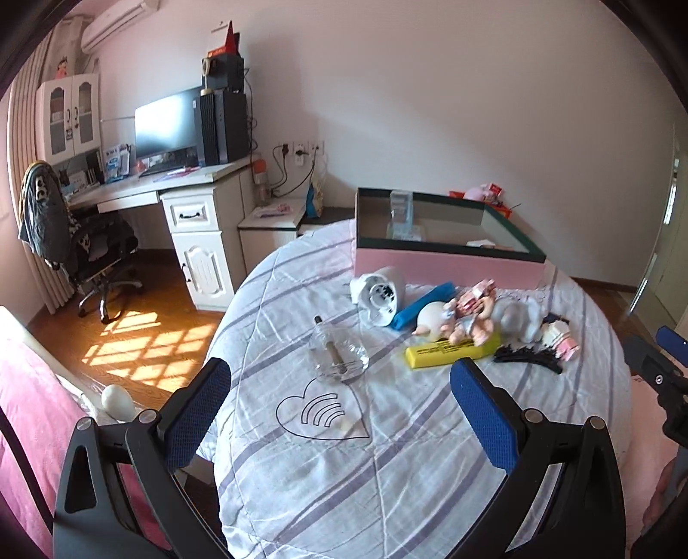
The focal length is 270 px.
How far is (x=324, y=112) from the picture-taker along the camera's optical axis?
1.170 m

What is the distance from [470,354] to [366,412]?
0.110 m

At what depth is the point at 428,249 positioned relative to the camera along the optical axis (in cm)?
29.5

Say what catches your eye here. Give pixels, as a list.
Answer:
- glass bottle (338, 354)

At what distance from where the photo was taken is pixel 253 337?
0.238m

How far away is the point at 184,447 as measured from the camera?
61 millimetres

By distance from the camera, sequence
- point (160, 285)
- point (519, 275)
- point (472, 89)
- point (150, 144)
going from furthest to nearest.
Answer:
1. point (160, 285)
2. point (150, 144)
3. point (472, 89)
4. point (519, 275)

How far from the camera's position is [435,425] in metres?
0.165

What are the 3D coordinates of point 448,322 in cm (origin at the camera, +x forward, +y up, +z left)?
(22.1, -3.5, -9.8)

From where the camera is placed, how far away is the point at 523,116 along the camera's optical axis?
40.07 inches

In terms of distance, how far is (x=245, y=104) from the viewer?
1.068m

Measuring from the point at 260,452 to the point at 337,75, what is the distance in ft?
4.860

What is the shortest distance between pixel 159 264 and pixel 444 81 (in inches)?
87.29

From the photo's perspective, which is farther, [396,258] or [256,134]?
[256,134]

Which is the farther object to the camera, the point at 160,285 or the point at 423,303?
the point at 160,285

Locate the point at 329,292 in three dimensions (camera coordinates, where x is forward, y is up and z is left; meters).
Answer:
(0.301, -0.010, 0.010)

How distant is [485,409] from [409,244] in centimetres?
24.1

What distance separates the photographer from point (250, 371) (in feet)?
0.675
